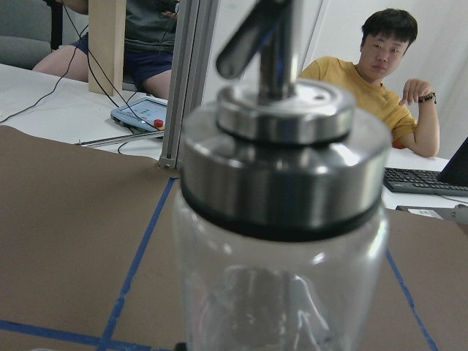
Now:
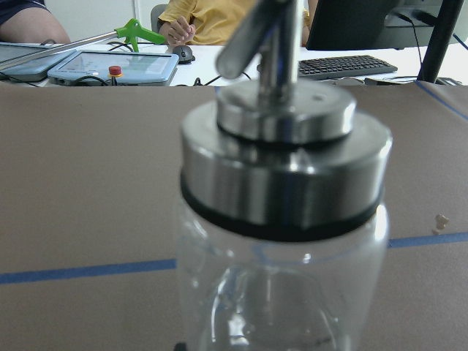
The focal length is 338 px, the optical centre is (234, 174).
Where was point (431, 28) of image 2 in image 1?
out of view
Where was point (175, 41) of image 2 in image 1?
hidden
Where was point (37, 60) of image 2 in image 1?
hidden
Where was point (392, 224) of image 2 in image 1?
out of view
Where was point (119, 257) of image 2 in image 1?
out of view
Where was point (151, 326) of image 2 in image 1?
out of view
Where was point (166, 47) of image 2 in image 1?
hidden
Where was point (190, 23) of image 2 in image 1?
hidden
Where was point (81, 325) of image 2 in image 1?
out of view
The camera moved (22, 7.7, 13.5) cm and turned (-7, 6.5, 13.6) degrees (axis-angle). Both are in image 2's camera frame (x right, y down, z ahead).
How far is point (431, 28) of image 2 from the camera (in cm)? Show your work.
In image 1: out of view, so can't triangulate
Depth ≈ 78.9 cm
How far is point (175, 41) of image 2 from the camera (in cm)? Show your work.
In image 1: hidden, so can't triangulate
Depth ≈ 113.4 cm
